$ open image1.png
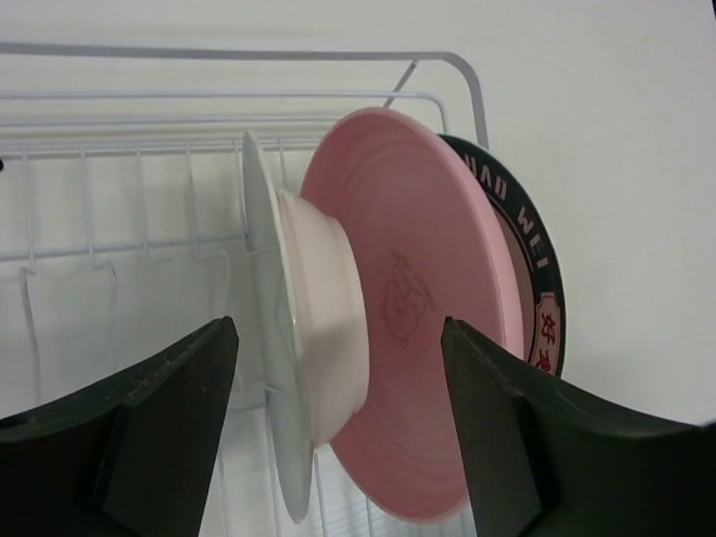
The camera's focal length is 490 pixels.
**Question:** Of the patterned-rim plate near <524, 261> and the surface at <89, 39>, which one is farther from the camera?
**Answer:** surface at <89, 39>

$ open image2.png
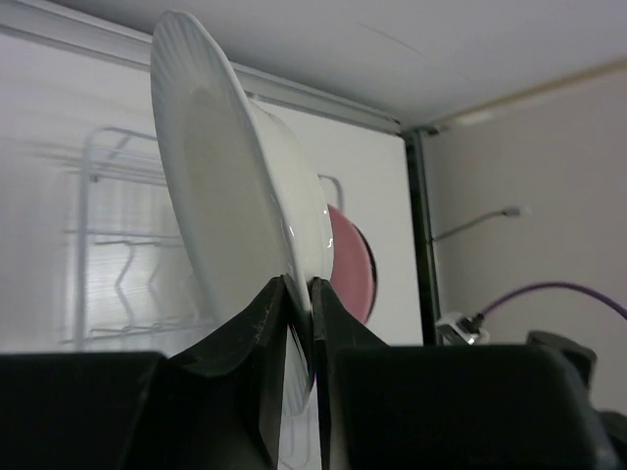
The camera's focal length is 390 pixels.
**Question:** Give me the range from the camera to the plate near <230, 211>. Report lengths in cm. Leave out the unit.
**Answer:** 21.2

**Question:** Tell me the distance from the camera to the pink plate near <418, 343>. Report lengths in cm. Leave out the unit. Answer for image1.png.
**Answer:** 24.7

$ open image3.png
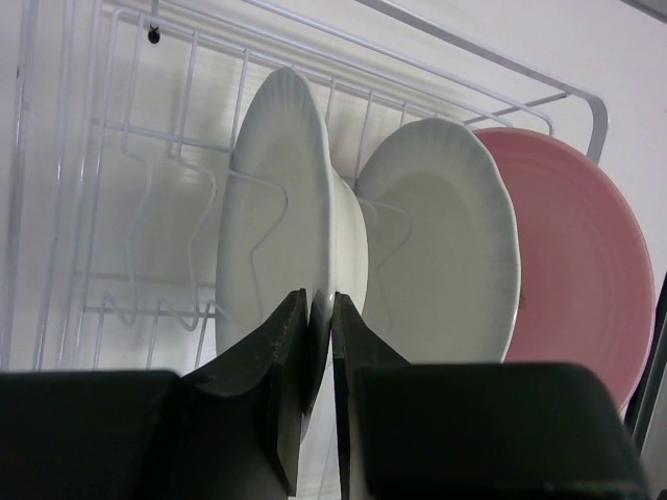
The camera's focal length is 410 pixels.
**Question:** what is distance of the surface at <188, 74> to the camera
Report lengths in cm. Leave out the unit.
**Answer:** 25.1

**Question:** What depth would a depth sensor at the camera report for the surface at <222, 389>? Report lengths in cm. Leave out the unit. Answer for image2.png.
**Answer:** 4.6

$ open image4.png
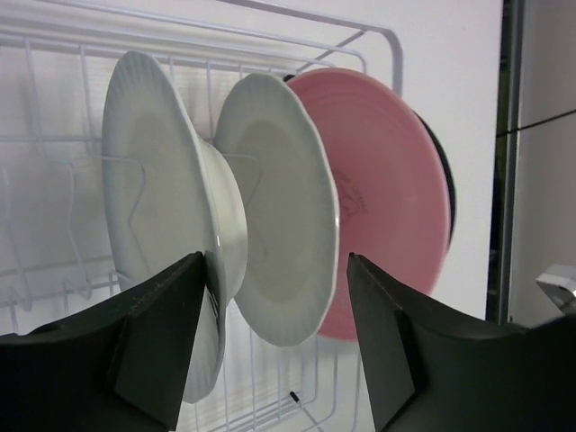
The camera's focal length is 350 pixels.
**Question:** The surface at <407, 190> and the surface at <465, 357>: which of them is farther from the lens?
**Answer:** surface at <407, 190>

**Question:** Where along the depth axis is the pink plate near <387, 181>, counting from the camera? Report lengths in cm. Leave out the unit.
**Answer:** 22.9

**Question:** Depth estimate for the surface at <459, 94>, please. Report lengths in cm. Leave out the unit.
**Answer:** 50.2

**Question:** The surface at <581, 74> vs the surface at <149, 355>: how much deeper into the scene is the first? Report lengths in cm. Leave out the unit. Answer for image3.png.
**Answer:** 11.2

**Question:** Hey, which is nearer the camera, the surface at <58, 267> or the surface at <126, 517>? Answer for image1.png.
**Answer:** surface at <126, 517>

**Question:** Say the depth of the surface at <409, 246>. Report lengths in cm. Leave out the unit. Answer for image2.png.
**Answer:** 83.4

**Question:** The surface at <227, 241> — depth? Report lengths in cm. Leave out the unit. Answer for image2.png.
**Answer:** 22.0

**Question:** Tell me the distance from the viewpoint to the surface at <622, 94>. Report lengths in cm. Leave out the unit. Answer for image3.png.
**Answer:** 42.2

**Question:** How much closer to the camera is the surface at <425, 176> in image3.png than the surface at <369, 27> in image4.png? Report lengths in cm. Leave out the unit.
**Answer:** 3.5

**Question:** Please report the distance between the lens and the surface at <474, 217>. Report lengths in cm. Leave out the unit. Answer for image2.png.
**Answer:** 96.1

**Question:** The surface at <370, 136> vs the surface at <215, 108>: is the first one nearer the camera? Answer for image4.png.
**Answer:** Yes.

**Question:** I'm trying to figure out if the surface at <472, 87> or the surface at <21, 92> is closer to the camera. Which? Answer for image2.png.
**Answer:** surface at <21, 92>

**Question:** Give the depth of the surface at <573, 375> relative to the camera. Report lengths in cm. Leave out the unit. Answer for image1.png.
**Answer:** 40.7

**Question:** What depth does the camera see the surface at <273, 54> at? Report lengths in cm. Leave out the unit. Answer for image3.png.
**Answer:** 27.3

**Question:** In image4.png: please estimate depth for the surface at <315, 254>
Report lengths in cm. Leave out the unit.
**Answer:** 18.9

